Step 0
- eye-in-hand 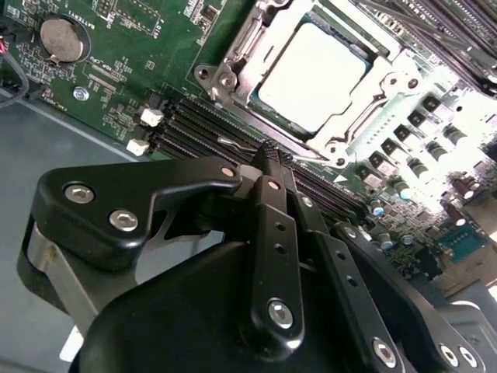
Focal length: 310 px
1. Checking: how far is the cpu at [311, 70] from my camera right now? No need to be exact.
15 cm
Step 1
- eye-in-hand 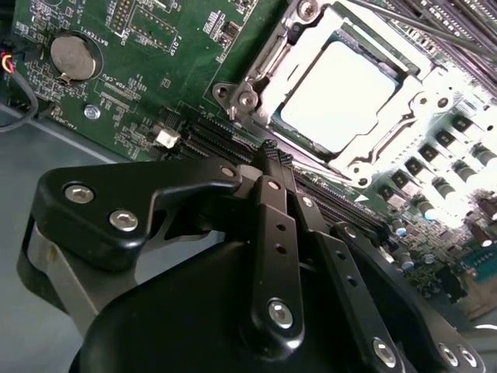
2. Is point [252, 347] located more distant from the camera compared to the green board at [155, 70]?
no
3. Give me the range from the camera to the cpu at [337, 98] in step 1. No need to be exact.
14 cm
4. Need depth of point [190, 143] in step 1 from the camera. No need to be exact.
16 cm
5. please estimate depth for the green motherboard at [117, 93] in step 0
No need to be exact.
17 cm
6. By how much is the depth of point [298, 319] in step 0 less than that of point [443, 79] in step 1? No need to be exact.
8 cm
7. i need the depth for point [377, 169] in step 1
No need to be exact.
17 cm
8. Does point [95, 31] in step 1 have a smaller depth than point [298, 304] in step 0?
no
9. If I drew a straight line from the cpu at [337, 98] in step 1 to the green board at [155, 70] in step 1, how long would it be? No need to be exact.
9 cm
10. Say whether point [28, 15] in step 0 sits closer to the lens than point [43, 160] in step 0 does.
yes
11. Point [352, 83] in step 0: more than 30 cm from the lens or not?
no
